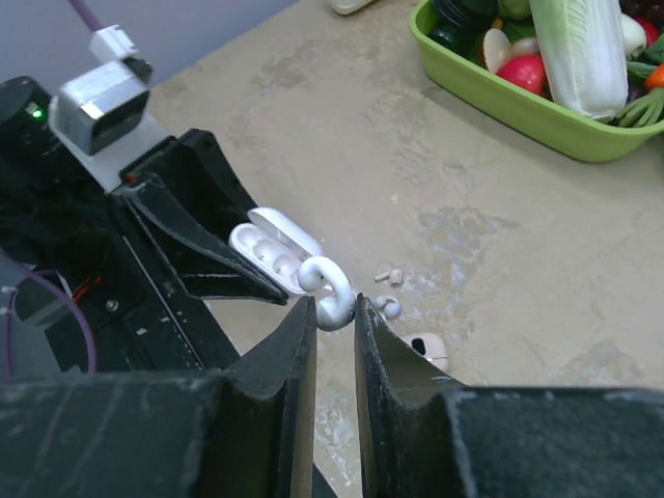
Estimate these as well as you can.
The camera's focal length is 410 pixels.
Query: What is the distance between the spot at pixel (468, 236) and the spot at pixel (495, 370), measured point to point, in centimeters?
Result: Approx. 15.4 cm.
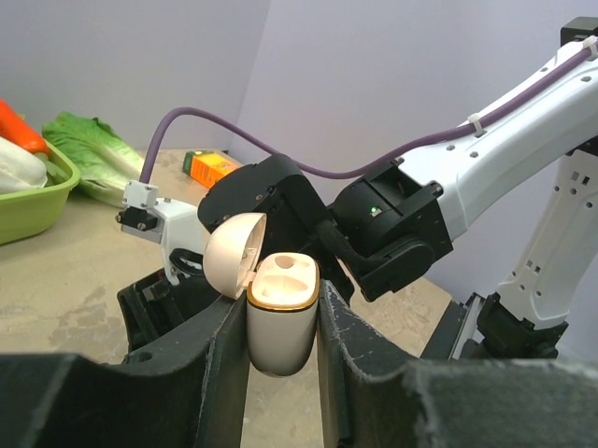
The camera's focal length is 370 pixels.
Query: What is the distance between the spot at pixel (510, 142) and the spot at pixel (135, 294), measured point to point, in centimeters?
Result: Approx. 28.0 cm.
